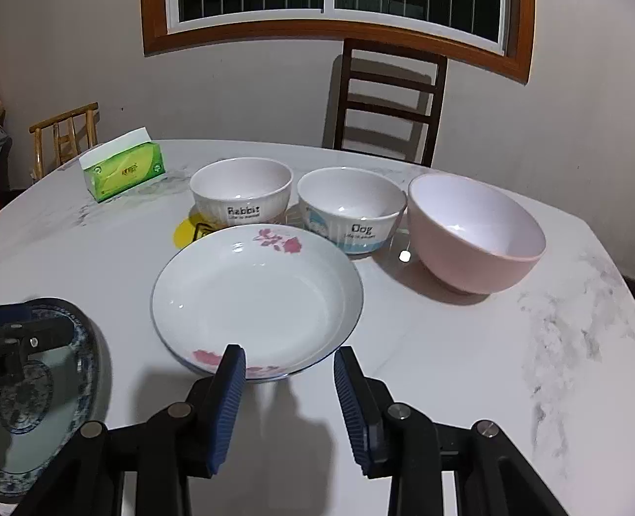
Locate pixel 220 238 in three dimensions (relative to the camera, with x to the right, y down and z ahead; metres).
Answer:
(-0.095, -0.020, 0.284)

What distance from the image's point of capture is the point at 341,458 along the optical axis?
0.521 feet

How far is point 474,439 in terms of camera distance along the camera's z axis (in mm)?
63

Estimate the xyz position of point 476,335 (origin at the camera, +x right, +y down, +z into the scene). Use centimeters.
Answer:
(14.8, 6.9, 24.4)

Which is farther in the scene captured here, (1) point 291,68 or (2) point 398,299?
(1) point 291,68

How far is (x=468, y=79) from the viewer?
86.0 cm

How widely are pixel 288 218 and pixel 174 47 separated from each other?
111.8 cm

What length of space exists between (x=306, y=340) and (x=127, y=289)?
0.186 metres

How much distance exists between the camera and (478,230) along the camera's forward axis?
322mm

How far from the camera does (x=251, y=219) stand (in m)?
0.294

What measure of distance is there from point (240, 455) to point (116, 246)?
0.941 feet

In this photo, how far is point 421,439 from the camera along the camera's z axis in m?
0.064

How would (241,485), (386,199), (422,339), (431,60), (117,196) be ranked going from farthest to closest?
(431,60), (117,196), (386,199), (422,339), (241,485)

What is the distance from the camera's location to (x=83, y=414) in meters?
0.133

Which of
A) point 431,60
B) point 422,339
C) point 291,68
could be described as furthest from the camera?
point 291,68

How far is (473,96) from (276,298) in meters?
1.092

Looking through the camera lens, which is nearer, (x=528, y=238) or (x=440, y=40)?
(x=528, y=238)

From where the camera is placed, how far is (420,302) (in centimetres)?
27.3

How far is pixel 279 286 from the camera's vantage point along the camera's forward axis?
270 millimetres

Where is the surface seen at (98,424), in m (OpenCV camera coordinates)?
(-0.057, 0.044, 0.055)

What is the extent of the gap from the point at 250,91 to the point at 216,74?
0.160m

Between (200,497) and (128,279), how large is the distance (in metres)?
0.226
